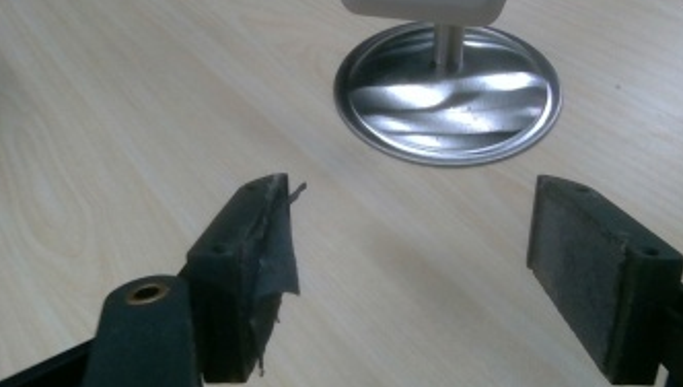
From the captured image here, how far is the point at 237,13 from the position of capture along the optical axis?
1.217 feet

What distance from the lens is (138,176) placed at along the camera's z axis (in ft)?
0.893

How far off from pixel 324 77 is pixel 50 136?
18.3cm

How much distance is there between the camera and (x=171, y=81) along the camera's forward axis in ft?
1.061

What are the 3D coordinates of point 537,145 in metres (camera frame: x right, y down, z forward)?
(0.115, -0.028, 0.254)

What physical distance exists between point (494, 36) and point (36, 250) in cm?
31.2

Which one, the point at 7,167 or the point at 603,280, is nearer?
the point at 603,280

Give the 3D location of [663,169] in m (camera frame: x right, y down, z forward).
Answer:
(0.178, -0.013, 0.235)

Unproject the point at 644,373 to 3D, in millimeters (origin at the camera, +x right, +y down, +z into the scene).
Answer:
(50, 30, 71)

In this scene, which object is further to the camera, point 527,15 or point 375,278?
point 527,15

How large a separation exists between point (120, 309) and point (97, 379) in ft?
0.043

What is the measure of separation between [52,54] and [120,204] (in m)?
0.184

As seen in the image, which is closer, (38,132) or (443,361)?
(443,361)

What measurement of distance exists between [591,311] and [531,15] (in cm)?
31.9

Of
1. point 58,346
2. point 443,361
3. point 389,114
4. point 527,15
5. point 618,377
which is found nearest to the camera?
point 618,377

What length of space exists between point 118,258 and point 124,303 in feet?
0.633

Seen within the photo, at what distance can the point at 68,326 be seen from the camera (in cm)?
21.9

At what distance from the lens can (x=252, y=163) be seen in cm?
26.8

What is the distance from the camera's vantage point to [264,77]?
0.317m

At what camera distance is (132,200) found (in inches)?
10.28

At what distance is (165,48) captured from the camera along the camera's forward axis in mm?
349

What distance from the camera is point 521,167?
0.245 meters

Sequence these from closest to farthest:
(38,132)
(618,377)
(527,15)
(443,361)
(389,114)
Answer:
(618,377)
(443,361)
(389,114)
(38,132)
(527,15)
